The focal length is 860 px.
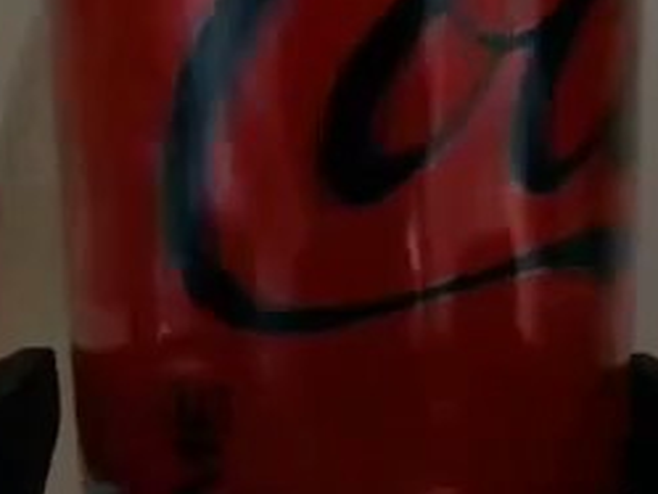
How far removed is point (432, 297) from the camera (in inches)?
3.15

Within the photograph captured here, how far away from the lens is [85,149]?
0.085 metres

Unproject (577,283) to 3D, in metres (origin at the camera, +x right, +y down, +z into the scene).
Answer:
(0.024, 0.004, 0.087)

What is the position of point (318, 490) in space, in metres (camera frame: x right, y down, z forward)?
(-0.001, 0.023, 0.081)

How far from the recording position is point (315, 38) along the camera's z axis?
77 millimetres

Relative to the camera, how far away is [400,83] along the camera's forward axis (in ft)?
0.255

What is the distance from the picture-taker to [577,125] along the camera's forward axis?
0.086 meters

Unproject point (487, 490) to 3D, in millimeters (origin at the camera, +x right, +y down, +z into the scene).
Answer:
(15, 23, 84)

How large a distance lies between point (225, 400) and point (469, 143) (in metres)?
0.033

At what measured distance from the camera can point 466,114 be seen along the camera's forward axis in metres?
0.080

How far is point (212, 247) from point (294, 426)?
18 millimetres

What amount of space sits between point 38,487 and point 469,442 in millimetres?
49

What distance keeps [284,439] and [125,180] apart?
0.095 feet

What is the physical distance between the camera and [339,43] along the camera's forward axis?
7.7 cm

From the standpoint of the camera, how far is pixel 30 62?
127 mm

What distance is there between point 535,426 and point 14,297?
0.085m

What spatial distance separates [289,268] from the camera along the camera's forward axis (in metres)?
0.079
